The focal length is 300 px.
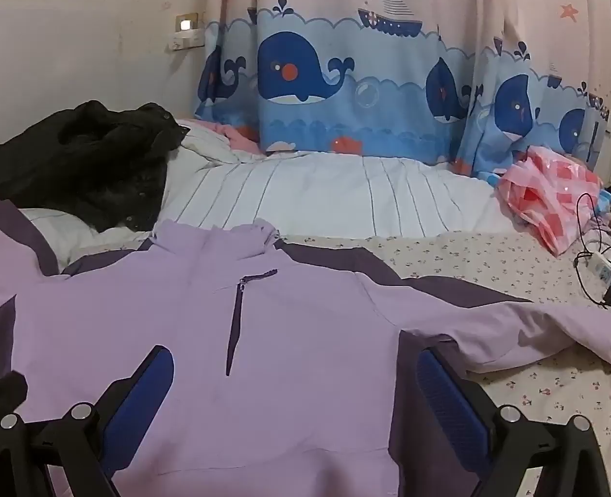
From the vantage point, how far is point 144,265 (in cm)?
37.2

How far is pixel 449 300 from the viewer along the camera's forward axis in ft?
1.160

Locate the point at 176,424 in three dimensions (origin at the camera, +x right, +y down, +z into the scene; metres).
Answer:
(-0.105, 0.143, 0.198)

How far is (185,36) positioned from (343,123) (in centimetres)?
66.9

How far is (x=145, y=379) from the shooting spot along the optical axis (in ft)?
0.269

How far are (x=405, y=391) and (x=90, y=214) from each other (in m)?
0.623

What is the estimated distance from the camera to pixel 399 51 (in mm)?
743

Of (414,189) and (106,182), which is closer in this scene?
(106,182)

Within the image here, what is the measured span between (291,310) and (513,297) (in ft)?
1.138

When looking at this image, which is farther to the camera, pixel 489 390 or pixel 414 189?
pixel 414 189

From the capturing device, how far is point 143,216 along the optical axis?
21.88 inches

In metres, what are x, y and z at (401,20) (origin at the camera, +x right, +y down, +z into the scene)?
(0.302, -0.703, 0.691)

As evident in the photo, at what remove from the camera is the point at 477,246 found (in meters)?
0.524

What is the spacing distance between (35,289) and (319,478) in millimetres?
362

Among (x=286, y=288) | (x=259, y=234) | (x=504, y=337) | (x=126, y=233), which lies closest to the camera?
(x=504, y=337)

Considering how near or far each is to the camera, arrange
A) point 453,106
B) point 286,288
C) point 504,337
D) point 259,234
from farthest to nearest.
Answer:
point 453,106 → point 259,234 → point 286,288 → point 504,337

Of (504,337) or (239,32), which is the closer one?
(504,337)

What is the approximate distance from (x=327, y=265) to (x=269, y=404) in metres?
0.220

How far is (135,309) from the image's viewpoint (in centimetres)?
30.2

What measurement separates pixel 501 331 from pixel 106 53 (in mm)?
1425

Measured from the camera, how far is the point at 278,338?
291mm

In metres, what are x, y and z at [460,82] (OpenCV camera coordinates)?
(0.556, -0.594, 0.846)

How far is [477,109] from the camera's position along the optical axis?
732 mm
